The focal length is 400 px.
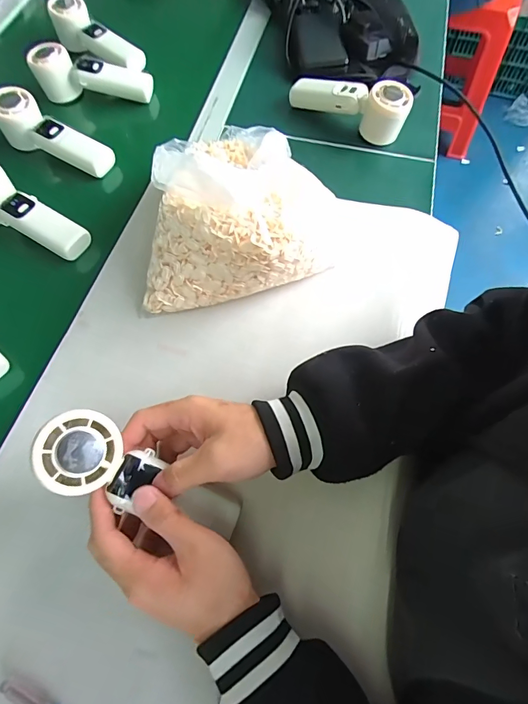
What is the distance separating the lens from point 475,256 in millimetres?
1374

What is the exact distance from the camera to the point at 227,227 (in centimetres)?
36.5

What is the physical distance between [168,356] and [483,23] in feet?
4.80

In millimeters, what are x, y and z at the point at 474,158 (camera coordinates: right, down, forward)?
(808, -743, 1514)

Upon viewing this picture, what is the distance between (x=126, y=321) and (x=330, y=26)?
57.3 cm

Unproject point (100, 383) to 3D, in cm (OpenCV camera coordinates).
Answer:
(-16.3, 3.2, 39.5)

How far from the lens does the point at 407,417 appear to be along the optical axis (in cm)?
30.0

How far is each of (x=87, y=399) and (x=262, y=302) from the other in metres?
0.21

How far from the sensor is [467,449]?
268mm

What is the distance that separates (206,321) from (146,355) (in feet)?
0.24

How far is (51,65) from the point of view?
55.7 cm

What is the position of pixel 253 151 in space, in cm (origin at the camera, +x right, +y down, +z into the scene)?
(-1.2, -23.2, 45.7)

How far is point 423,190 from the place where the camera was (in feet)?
1.79

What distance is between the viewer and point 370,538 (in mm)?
321

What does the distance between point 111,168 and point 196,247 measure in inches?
9.87

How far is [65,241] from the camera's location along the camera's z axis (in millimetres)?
453

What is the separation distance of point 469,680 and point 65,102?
780 mm

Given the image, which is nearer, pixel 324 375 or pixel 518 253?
pixel 324 375

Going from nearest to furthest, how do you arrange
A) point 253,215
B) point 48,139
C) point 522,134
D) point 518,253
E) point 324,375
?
point 324,375, point 253,215, point 48,139, point 518,253, point 522,134

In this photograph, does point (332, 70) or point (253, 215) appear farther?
point (332, 70)

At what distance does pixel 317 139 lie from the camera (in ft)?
1.80

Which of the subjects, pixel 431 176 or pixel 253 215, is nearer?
pixel 253 215

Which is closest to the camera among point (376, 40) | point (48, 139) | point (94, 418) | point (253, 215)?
point (94, 418)
